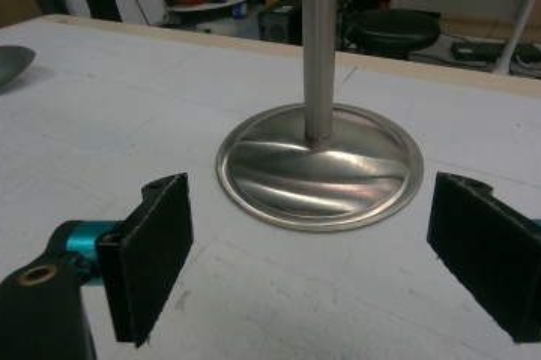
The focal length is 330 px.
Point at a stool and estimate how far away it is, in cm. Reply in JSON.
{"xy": [388, 33], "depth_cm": 101.5}
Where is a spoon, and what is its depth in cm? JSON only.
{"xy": [5, 62], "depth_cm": 36.2}
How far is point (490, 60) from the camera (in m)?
1.775
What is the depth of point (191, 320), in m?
0.154
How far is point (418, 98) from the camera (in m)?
0.295
